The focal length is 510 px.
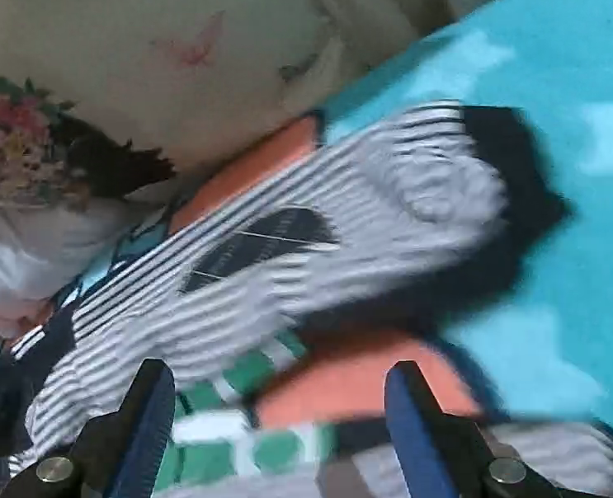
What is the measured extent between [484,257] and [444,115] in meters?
0.07

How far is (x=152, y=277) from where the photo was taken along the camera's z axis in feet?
1.01

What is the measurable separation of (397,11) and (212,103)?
13.1cm

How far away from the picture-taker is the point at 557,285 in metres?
0.16

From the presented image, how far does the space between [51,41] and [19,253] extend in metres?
0.23

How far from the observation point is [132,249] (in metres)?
0.37

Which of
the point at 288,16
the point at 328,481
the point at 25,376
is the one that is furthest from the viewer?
the point at 25,376

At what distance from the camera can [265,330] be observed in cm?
19.3

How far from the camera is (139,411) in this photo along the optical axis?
96mm

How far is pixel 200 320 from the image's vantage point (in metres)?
0.21

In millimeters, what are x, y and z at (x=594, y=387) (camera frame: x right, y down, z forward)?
(86, 41, 131)

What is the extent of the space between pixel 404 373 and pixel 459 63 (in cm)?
19.7

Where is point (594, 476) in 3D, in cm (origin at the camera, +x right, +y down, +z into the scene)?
(6.7, 5.3, 9.5)

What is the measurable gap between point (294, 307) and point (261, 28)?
0.536 ft

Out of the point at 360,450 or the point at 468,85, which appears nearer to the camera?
the point at 360,450

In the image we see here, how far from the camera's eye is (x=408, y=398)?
10.0 centimetres

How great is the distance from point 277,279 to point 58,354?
228 mm

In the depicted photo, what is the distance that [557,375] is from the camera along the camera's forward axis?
0.14 meters

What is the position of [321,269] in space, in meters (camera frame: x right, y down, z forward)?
(0.005, 0.007, 0.184)

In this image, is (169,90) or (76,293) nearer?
(169,90)

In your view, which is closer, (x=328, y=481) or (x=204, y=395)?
(x=328, y=481)

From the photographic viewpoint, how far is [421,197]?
0.19 meters

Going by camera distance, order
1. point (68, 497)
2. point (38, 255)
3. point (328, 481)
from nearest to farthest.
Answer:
point (68, 497) → point (328, 481) → point (38, 255)
